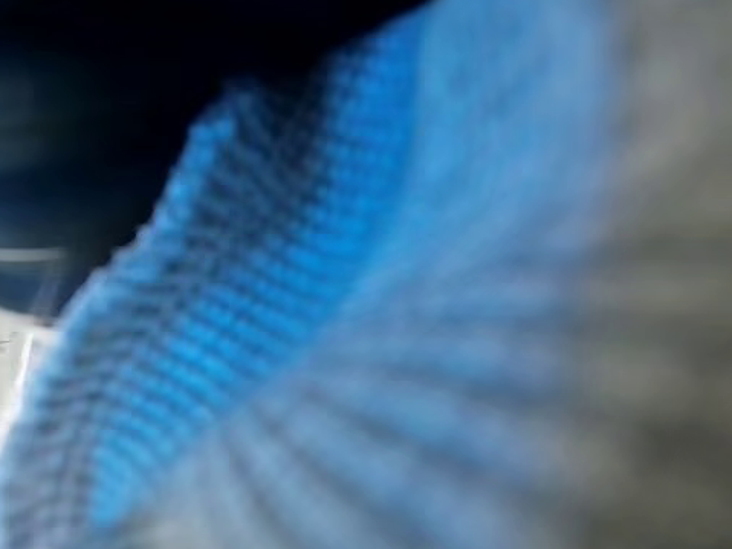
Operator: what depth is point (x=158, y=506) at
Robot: Close to 6.4 centimetres.
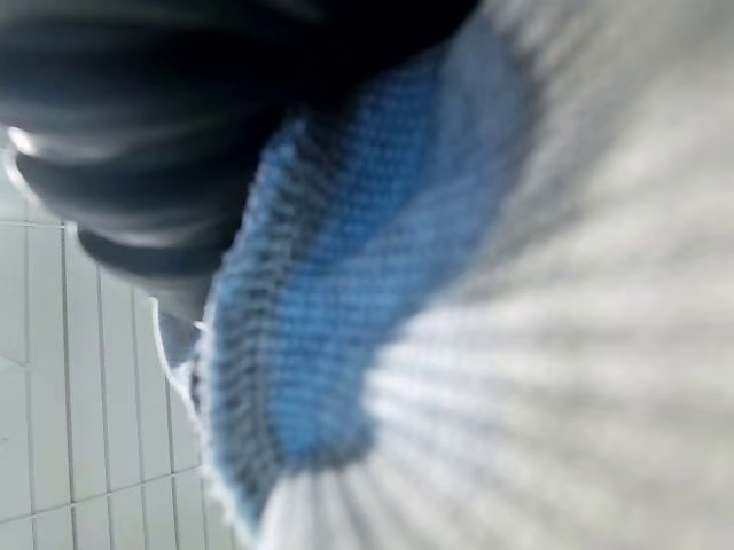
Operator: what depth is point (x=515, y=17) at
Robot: Close to 6.3 centimetres.
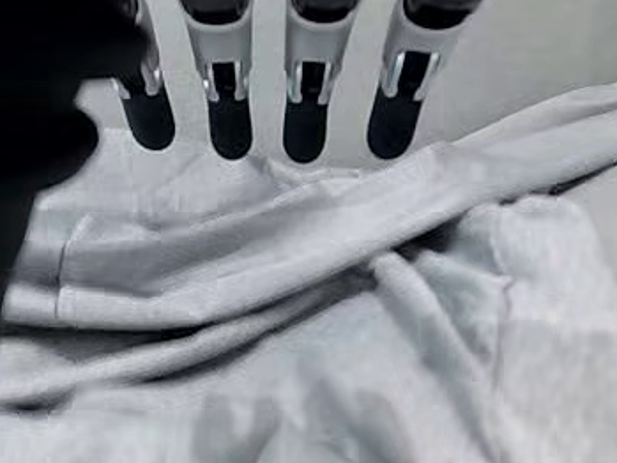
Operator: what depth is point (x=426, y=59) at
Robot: Close to 14.3 centimetres.
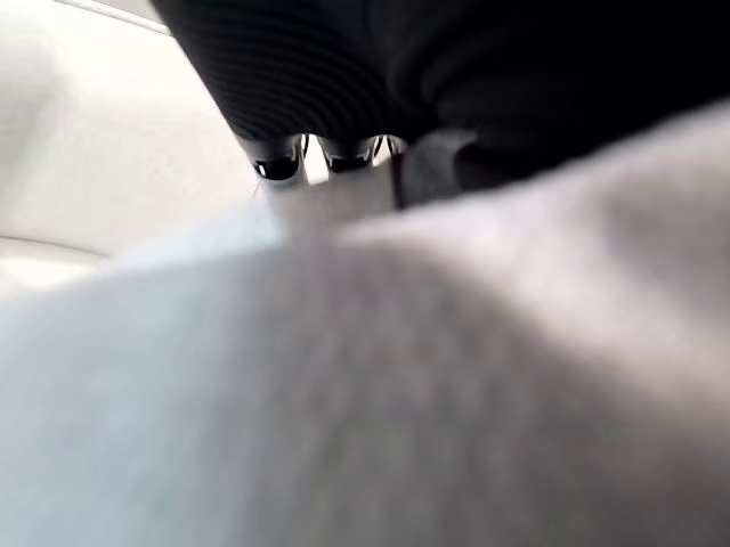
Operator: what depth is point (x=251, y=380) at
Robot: Close to 7.5 centimetres.
